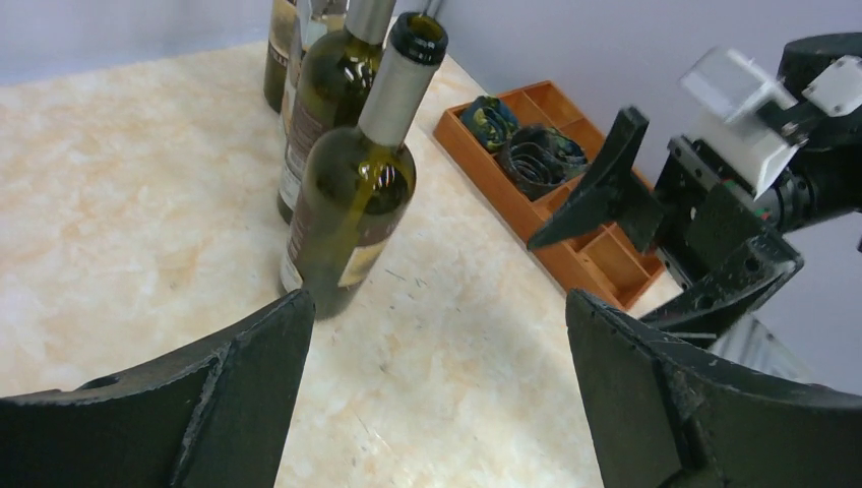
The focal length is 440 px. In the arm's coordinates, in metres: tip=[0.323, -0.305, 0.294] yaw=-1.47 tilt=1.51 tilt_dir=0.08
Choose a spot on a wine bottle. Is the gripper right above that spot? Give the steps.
Wine bottle: at (360, 170)
Where the gripper would land: (324, 457)
Gap right in the image ≈ -0.027 m (measured in the arm's xy plane; from this camera angle, the point appears right of the landing spot)
Gap up in the image ≈ 0.120 m
Image right, in the arm's axes = (cos(yaw), sin(yaw)) = (cos(-1.47), sin(-1.47)) = (0.101, -0.995)
Image up, in the arm's axes = (-sin(yaw), cos(yaw)) = (0.995, 0.101)
Move = gap right × image right + gap up × image up = -0.027 × (0.101, -0.995) + 0.120 × (0.995, 0.101) = (0.117, 0.039) m
Goal = tip + move = (0.323, -0.305) + (0.117, 0.039) = (0.440, -0.266) m
Distance to move = √(0.117² + 0.039²) = 0.123 m
Lined up (within 0.02 m)? 0.123 ≥ 0.02, so no
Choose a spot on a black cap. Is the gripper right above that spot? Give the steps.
Black cap: at (417, 36)
Where the gripper would land: (324, 457)
Gap right in the image ≈ -0.018 m (measured in the arm's xy plane; from this camera angle, the point appears right of the landing spot)
Gap up in the image ≈ 0.129 m
Image right, in the arm's axes = (cos(yaw), sin(yaw)) = (cos(-1.47), sin(-1.47)) = (0.101, -0.995)
Image up, in the arm's axes = (-sin(yaw), cos(yaw)) = (0.995, 0.101)
Move = gap right × image right + gap up × image up = -0.018 × (0.101, -0.995) + 0.129 × (0.995, 0.101) = (0.127, 0.031) m
Goal = tip + move = (0.323, -0.305) + (0.127, 0.031) = (0.450, -0.274) m
Distance to move = √(0.127² + 0.031²) = 0.131 m
Lined up (within 0.02 m)? 0.131 ≥ 0.02, so no
